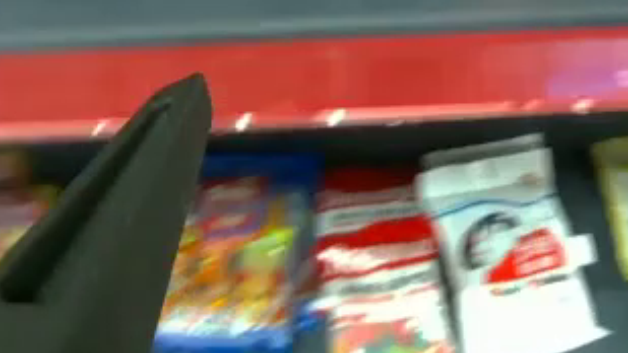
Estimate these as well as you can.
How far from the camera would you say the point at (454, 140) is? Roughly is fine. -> 78 centimeters
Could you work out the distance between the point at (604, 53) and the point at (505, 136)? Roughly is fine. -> 48 centimeters
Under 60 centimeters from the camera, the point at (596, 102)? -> Yep
